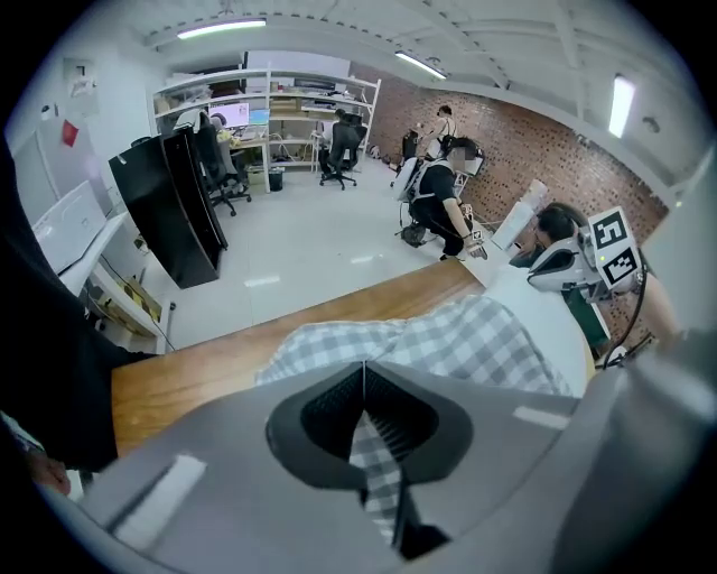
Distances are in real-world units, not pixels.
what is distance between pixel x=247, y=211 and pixel x=409, y=190
Answer:
The distance is about 179 cm.
Depth comparison between pixel x=486, y=266 and pixel x=247, y=211: which is farther?
Answer:
Pixel x=486, y=266 is farther.
What's the camera's distance to pixel x=276, y=201?
Answer:
Roughly 188 cm.
For this image, is the camera closer to pixel x=248, y=360 or not, when compared with pixel x=280, y=296? Write 1 for yes and 0 for no.
Answer:
1
pixel x=379, y=242 further from lens than pixel x=409, y=190
Write 1 for yes and 0 for no.
Answer:
1
